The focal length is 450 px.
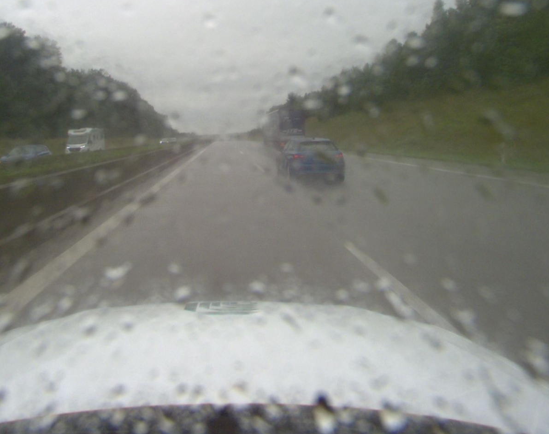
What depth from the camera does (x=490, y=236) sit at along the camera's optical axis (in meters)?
7.22

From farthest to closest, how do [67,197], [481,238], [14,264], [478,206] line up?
[478,206]
[67,197]
[481,238]
[14,264]

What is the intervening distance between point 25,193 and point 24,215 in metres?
0.31

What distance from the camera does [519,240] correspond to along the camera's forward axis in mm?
6792

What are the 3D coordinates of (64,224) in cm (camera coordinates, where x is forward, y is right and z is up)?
(734, -360, -14)

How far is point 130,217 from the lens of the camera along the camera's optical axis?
27.1ft

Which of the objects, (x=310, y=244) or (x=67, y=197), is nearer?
(x=310, y=244)

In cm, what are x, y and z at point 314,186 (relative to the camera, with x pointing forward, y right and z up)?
(1233, 97, 88)

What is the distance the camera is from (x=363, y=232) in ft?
23.9

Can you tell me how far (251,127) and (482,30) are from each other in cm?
2618

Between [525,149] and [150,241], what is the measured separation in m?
24.6

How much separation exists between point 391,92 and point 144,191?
64.9 m

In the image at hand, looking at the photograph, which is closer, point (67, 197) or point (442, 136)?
point (67, 197)

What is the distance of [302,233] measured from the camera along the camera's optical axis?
7.13 meters

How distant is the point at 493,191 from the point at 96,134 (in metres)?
37.8

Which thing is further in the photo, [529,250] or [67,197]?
[67,197]

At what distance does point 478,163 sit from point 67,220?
19964 millimetres

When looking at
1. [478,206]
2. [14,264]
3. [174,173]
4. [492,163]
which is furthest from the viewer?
[492,163]

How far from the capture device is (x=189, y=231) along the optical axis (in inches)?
280

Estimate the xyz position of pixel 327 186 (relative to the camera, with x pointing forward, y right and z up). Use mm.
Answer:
(12394, 1334, 885)

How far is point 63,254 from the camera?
5.65 m

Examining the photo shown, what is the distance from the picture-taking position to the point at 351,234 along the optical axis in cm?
677

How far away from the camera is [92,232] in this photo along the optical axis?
22.9ft
